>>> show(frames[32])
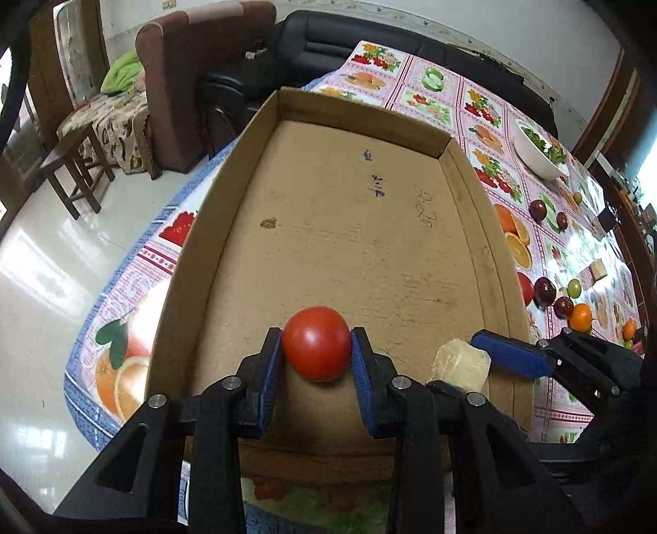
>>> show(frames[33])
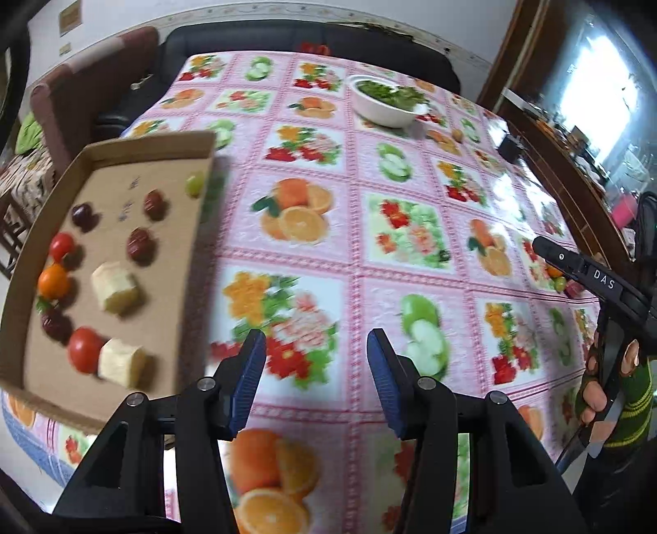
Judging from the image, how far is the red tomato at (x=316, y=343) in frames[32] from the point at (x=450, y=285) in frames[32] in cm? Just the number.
11.2
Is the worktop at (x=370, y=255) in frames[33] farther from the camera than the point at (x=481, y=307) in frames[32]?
yes
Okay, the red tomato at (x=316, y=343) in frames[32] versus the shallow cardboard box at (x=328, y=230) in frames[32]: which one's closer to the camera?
red tomato
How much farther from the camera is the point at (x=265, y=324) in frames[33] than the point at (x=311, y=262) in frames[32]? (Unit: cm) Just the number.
2.4
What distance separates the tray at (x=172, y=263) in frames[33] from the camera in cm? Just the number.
17.9
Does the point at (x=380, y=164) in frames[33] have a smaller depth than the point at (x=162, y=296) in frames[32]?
no
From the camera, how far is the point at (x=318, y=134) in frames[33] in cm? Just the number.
30.9
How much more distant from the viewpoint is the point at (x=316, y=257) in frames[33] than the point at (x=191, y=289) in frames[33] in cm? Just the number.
3.4
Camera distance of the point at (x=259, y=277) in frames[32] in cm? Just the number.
14.1
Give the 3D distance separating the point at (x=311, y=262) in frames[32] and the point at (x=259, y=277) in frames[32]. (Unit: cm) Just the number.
3.2
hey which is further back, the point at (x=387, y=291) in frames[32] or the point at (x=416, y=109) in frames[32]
point at (x=416, y=109) in frames[32]
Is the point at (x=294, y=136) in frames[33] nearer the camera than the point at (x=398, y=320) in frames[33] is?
no
